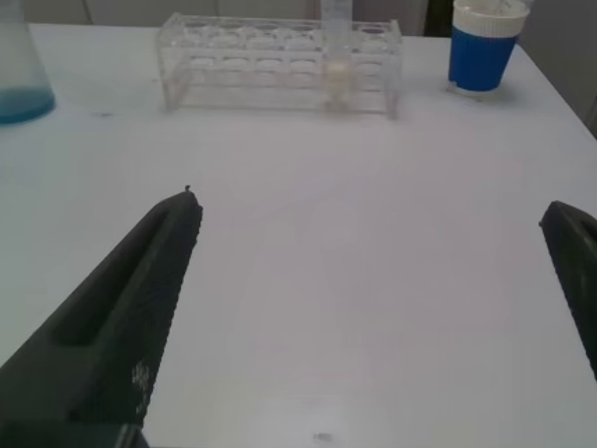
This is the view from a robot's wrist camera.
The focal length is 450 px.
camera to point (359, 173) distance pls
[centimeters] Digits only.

38.9

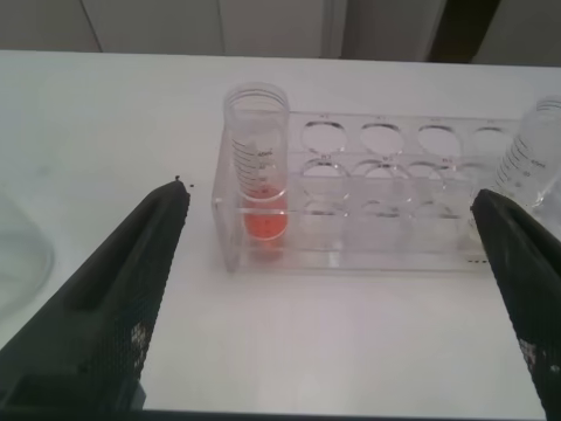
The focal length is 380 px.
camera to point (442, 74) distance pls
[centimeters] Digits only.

38.1

